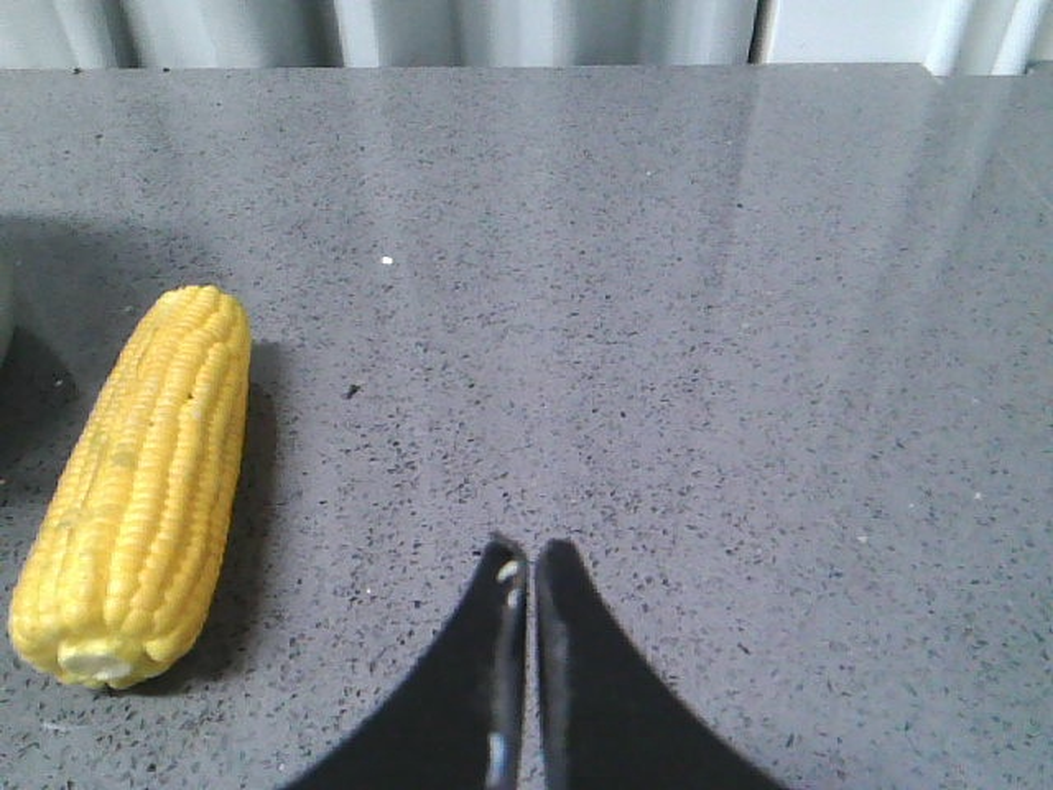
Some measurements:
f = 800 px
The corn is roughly 0.049 m across.
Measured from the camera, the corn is 0.215 m away.
